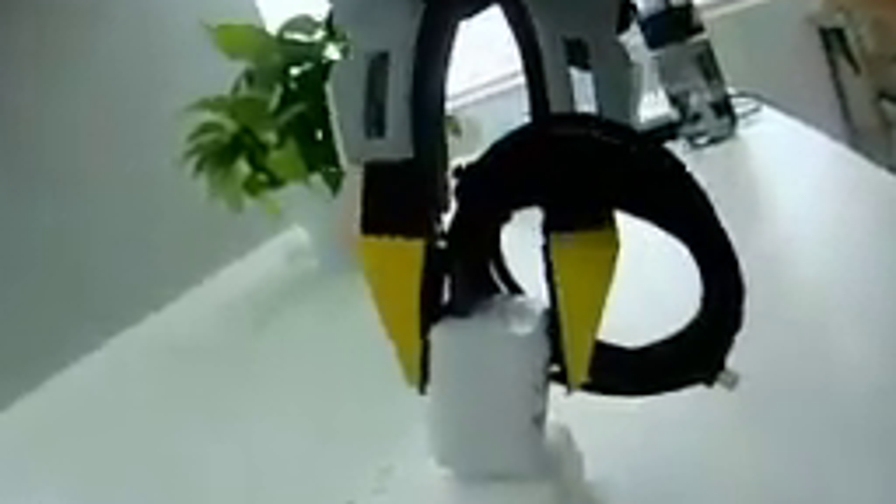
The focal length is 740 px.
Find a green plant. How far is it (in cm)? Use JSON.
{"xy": [288, 127], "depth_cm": 89.8}
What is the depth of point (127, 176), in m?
2.59
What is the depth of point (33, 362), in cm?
306.8
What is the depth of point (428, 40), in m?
0.22
